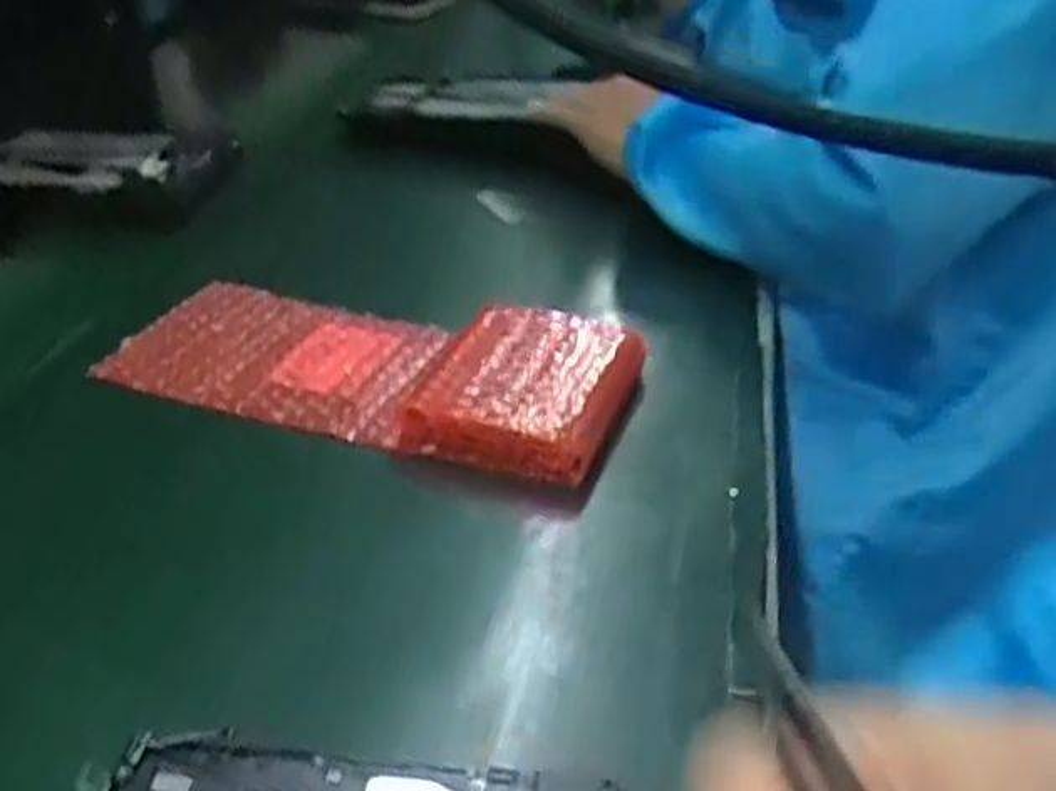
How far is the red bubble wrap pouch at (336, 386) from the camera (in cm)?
57.3
